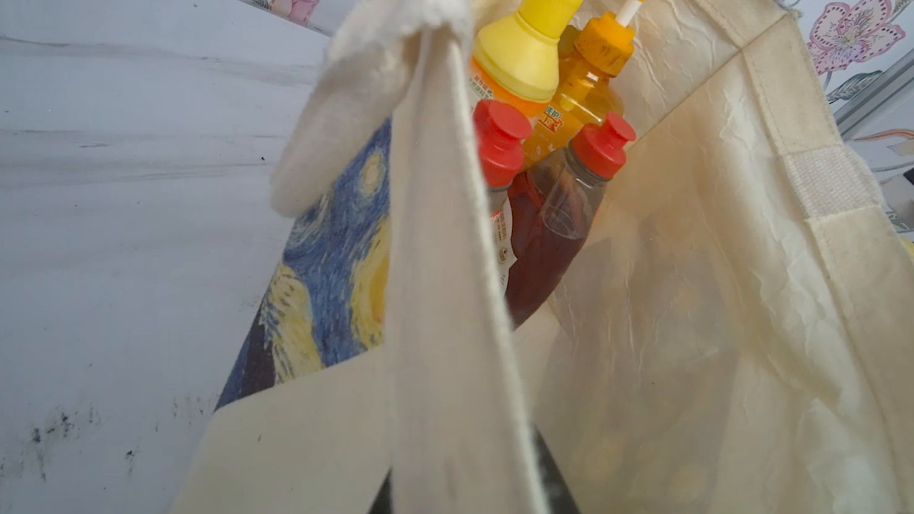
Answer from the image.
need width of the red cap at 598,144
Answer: roughly 3.1 cm
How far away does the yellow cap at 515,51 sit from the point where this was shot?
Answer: roughly 21.5 cm
